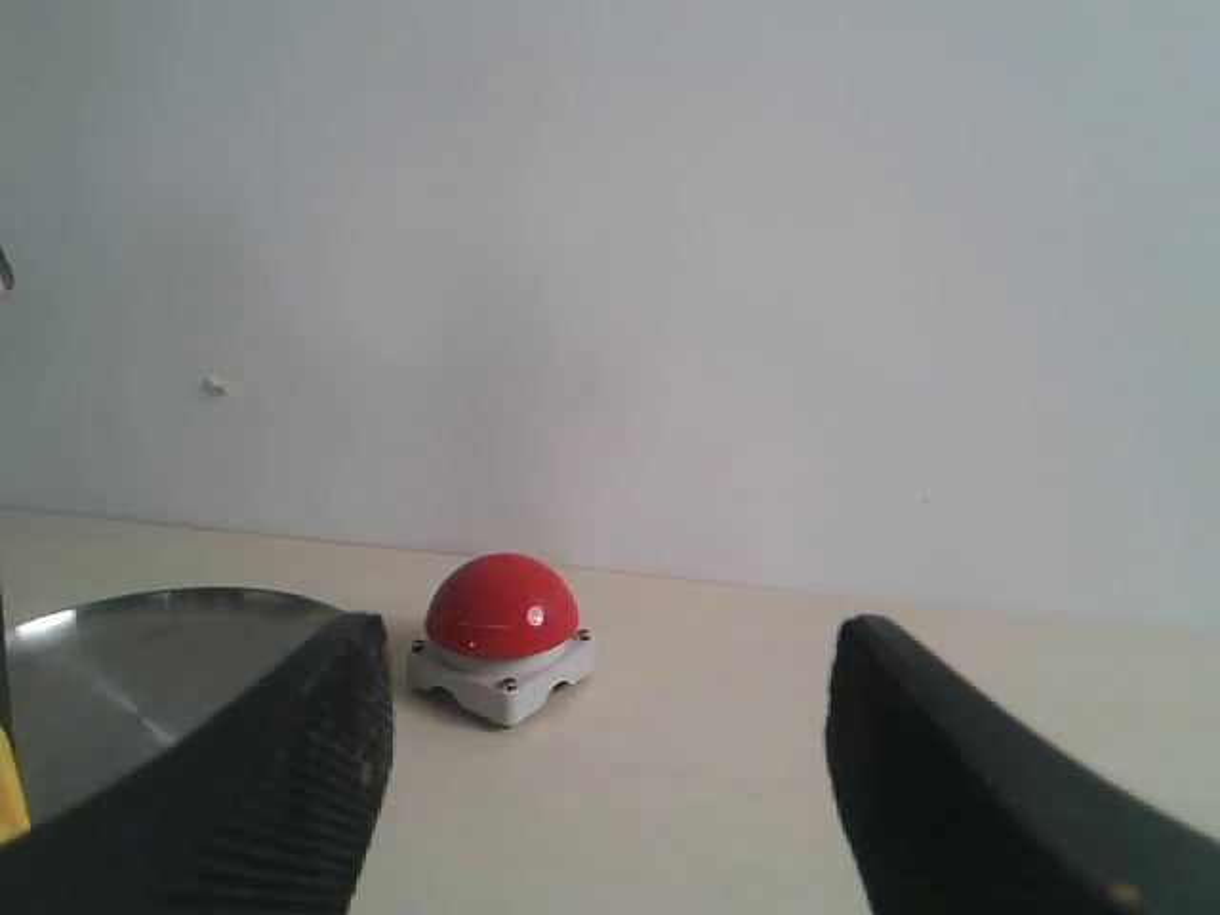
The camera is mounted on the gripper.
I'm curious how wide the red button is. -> It's about 8.5 centimetres across.
